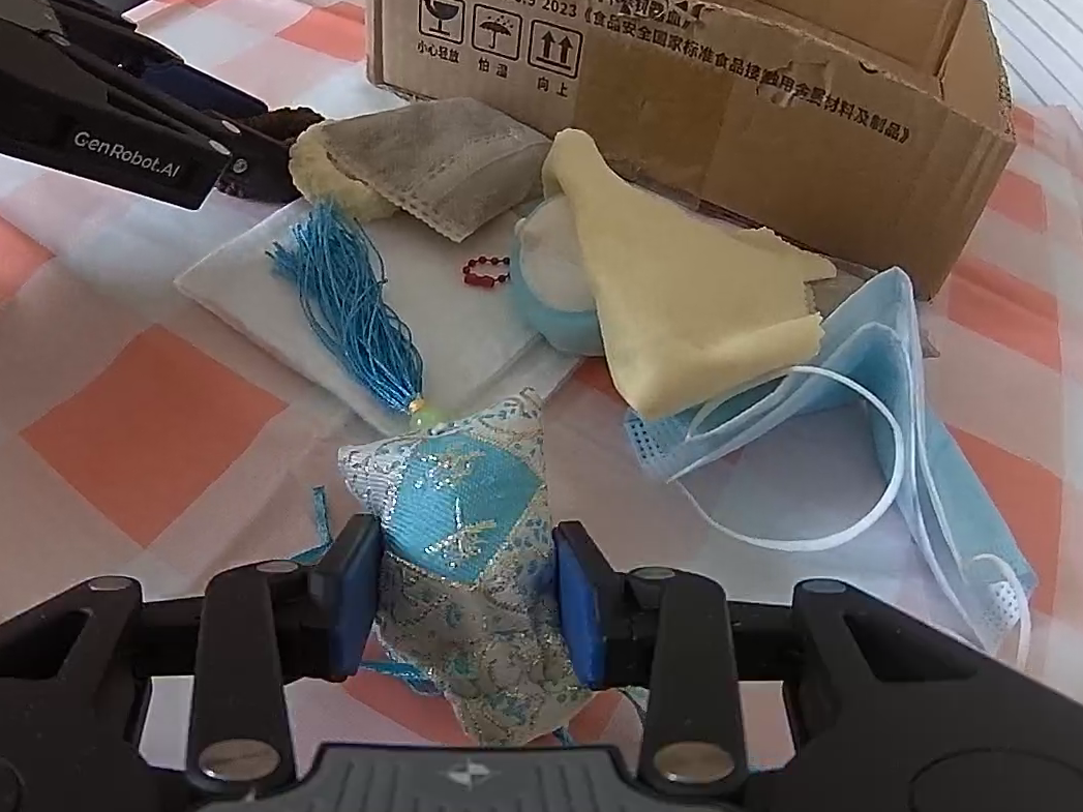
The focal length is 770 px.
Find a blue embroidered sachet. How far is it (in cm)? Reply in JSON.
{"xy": [470, 530], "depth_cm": 12.2}
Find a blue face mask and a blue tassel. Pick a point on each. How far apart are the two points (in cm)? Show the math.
Blue face mask: at (909, 437), depth ≈ 16.3 cm
Blue tassel: at (356, 297), depth ≈ 21.7 cm
Offset across the image ≈ 14.3 cm
Depth offset = 21.7 − 16.3 = 5.4 cm
Straight-line distance = √(offset across the image² + depth offset²) = √(14.3² + 5.4²) = 15.3 cm
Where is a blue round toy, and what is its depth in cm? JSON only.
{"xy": [547, 297], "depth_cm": 19.9}
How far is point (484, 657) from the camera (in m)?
0.12
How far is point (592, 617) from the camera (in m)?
0.10
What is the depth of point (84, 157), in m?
0.16
